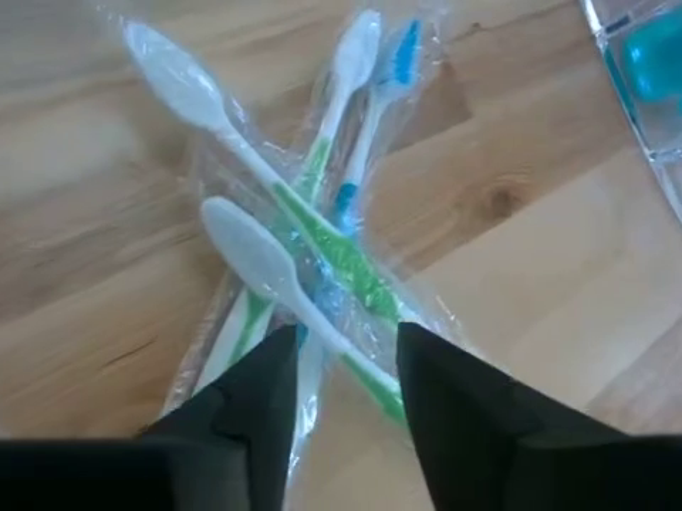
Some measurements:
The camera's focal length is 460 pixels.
**Question:** is point (642,151) closer than 10 cm to the camera
Yes or no?
**Answer:** No

**Question:** Now find how far point (598,104) is from point (222,479). Measure in cm. Round it.
**Answer:** 27 cm

**Question:** Give me the depth of point (598,104). Measure in cm. Round it.
**Answer:** 24 cm

**Question:** Looking at this photo, would you say point (678,105) is nearer to the camera than point (132,464)? Yes or no?
**Answer:** No

**Question:** Tell me which of point (222,479) and point (179,236) sits nearer to the lens.
**Answer:** Point (222,479)

**Question:** So how far away from us is point (176,386) in this picture (cm)? Round it.
**Answer:** 13 cm

